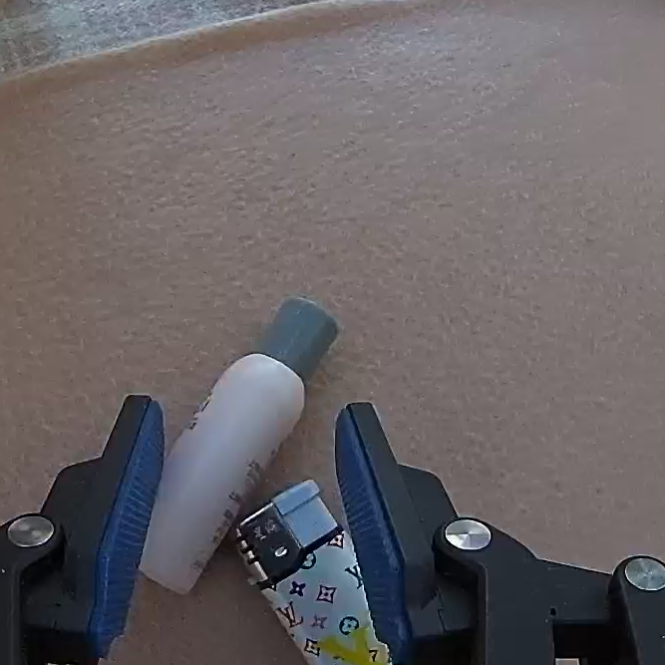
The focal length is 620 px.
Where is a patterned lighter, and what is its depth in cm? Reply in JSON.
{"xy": [297, 556], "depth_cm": 12.1}
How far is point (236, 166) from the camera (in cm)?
17.8
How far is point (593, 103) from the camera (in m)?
0.214
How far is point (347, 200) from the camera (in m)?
0.177
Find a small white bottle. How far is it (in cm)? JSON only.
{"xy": [214, 467], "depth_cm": 12.0}
